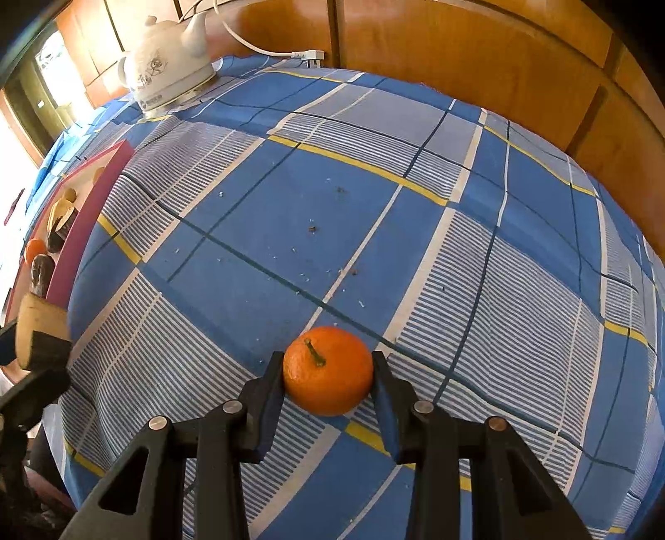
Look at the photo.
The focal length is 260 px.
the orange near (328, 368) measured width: 3.6 cm.
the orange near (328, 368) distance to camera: 9.2 cm.
